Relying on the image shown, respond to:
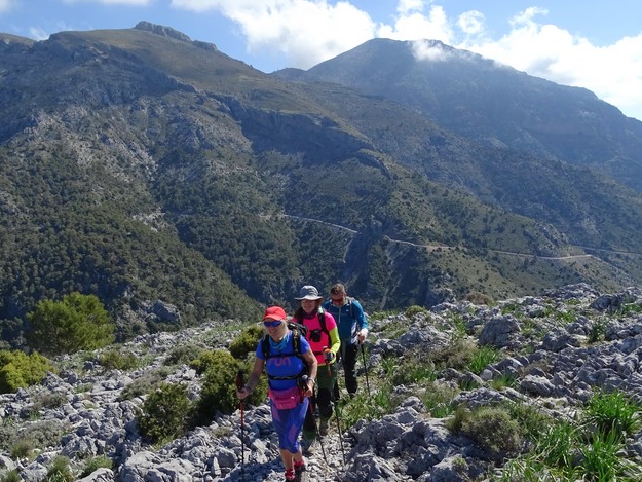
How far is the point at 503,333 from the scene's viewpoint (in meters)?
12.4

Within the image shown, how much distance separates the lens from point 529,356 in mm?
9825

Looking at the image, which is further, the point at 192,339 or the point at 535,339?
the point at 192,339

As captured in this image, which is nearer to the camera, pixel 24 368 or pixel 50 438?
pixel 50 438

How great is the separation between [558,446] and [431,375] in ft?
14.0

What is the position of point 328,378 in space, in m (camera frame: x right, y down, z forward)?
(0.11, 2.24, 7.24)

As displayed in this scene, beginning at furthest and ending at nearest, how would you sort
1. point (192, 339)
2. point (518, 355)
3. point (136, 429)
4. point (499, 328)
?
point (192, 339), point (499, 328), point (518, 355), point (136, 429)

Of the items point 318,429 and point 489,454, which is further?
point 318,429

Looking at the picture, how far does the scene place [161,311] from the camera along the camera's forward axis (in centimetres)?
7583

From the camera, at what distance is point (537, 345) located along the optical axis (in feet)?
36.0

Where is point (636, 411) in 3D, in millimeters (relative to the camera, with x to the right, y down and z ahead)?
(4230, 2305, 6147)

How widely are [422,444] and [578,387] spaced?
3226 mm

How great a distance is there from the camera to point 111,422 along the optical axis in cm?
905

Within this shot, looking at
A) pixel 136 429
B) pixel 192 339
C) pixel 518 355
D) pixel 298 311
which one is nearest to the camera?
pixel 298 311

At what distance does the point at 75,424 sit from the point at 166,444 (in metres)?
3.05

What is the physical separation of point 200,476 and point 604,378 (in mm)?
6891

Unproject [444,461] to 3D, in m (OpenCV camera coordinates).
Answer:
(1.60, 2.89, 5.86)

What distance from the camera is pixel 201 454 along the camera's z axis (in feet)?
22.8

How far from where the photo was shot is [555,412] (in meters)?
6.78

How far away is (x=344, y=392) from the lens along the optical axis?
9819mm

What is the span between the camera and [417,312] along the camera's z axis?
20.0 metres

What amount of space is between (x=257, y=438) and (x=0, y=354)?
16.0 metres

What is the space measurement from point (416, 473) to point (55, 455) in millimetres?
6373
